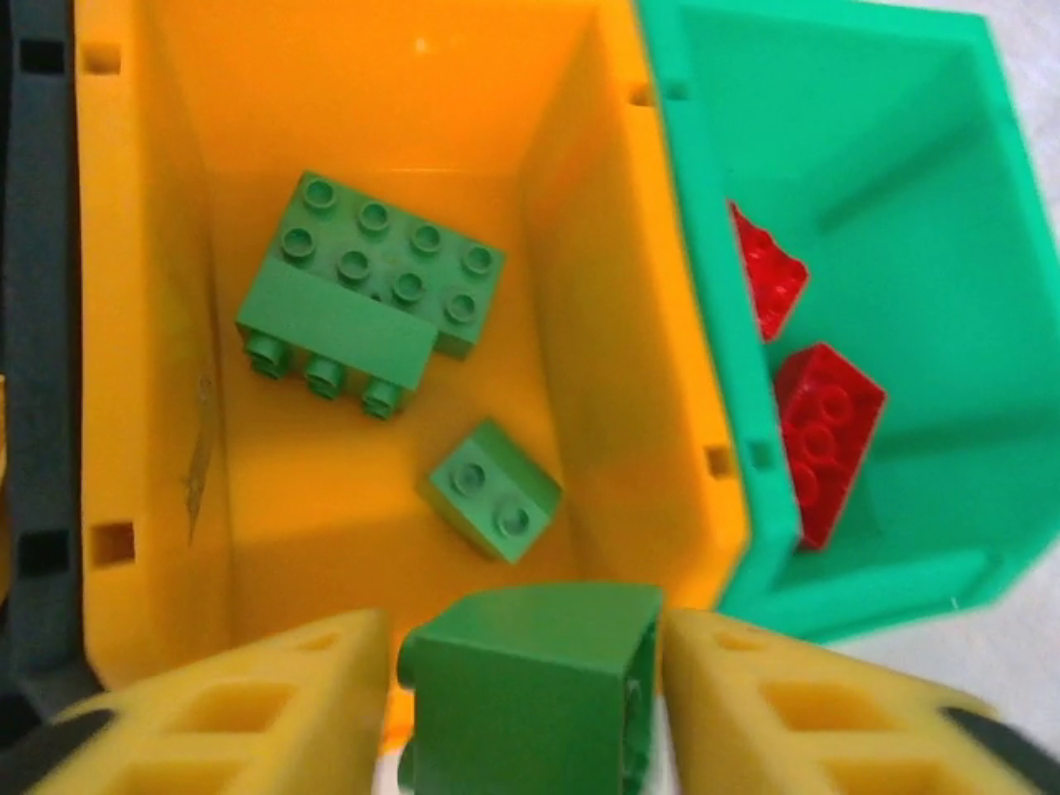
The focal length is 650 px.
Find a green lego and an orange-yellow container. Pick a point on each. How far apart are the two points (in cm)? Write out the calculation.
Green lego: at (530, 681), depth ~ 7.6 cm
Orange-yellow container: at (149, 414), depth ~ 11.1 cm
Difference across the image ~ 7.2 cm
Depth difference = 11.1 - 7.6 = 3.5 cm
Straight-line distance = sqrt(difference across the image**2 + depth difference**2) = sqrt(7.2**2 + 3.5**2) = 8.0 cm
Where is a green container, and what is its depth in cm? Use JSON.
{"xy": [928, 216], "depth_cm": 21.2}
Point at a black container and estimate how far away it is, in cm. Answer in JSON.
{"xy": [35, 332], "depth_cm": 10.8}
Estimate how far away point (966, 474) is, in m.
0.206
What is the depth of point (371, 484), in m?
0.191
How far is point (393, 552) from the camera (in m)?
0.188
